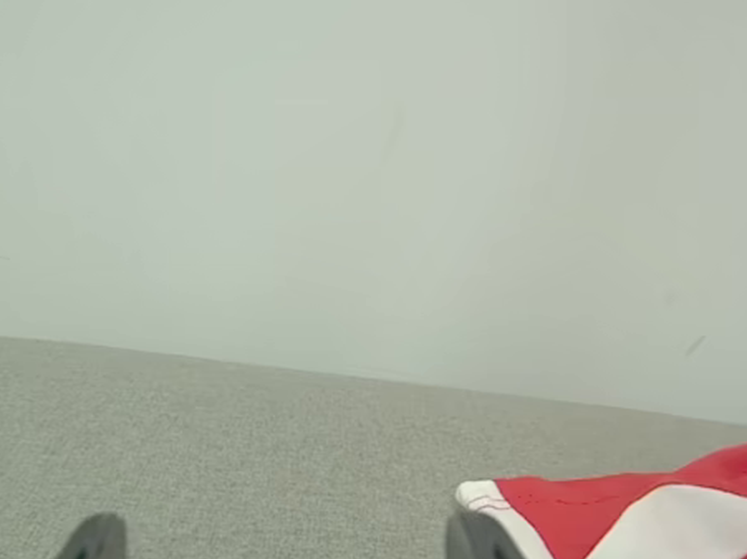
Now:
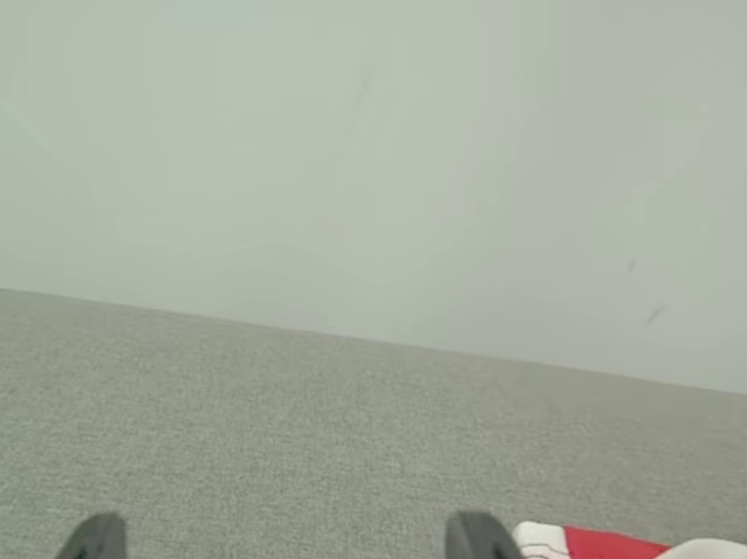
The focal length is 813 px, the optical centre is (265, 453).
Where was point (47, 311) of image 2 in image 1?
[85, 364]
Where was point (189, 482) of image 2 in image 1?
[234, 547]
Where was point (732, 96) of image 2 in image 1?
out of view
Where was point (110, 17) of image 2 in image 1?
[141, 67]
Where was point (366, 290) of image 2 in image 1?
[401, 328]
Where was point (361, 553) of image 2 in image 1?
out of view
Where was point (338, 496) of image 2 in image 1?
out of view
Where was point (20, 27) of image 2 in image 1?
[53, 79]
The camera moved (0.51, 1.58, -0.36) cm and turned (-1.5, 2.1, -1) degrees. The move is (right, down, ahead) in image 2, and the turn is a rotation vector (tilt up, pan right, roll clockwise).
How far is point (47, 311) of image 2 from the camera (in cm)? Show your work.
In image 1: (85, 364)
Lens distortion: small
With the camera's turn undone = (85, 364) rotated by (1.5, -2.1, 1) degrees = (55, 338)
Shift in y = 338 − 311 = 27 px
Pixels from centre = 338 − 453 = -115 px
Depth = (focal length × move down − pixels from centre × move ahead) / shift = (813 × 1.58 − (-115) × (-0.36)) / 27 = (1284.54 − 41.4) / 27 = 1243.14 / 27 = 46.0 cm
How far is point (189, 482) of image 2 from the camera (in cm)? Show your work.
In image 1: (234, 547)
Lens distortion: small
With the camera's turn undone = (234, 547) rotated by (1.5, -2.1, 1) degrees = (203, 525)
Shift in y = 525 − 482 = 43 px
Pixels from centre = 525 − 453 = 72 px
Depth = (focal length × move down − pixels from centre × move ahead) / shift = (813 × 1.58 − 72 × (-0.36)) / 43 = (1284.54 − (-25.92)) / 43 = 1310.46 / 43 = 30.5 cm
